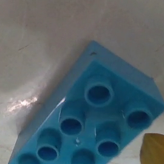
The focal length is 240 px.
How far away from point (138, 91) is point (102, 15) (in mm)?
31

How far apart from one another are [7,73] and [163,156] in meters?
0.068

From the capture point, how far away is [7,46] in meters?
0.096

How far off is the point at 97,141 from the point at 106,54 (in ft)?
0.103

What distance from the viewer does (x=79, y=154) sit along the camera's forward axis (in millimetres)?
96

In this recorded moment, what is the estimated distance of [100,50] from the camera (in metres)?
0.089

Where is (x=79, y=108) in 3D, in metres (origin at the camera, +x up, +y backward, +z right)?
(-0.009, -0.087, -0.001)

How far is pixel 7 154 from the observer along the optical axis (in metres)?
0.126

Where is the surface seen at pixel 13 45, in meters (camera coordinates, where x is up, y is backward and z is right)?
(0.015, -0.096, -0.028)

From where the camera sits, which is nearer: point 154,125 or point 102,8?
point 102,8

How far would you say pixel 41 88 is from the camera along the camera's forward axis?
0.347 ft

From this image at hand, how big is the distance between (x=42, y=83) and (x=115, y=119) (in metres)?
0.036

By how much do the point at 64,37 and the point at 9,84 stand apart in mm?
34

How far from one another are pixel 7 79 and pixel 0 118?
0.023m

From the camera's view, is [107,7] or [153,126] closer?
[107,7]

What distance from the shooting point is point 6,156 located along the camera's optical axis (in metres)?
0.127

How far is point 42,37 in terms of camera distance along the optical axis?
0.094 meters

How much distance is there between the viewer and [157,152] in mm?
86

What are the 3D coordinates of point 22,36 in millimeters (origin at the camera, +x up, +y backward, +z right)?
(18, -94, -24)

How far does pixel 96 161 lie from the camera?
99mm

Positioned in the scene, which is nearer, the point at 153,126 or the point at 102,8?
the point at 102,8
